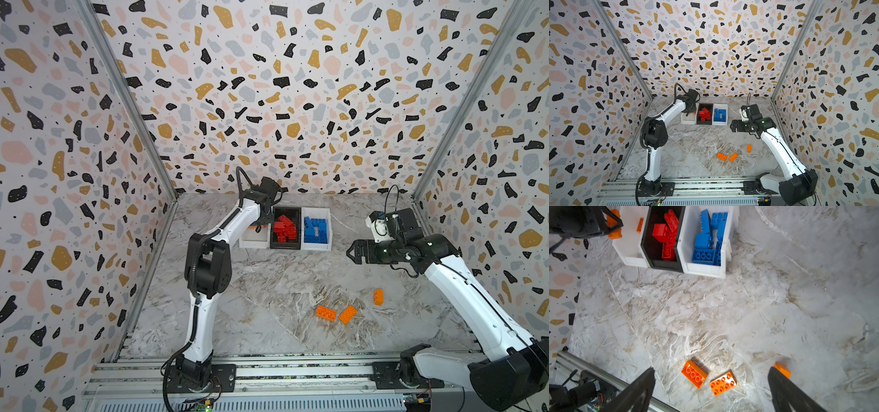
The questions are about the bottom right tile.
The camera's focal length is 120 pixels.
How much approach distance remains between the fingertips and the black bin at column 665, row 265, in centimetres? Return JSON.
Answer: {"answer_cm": 29.4}
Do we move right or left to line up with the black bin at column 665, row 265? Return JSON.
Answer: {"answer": "left"}
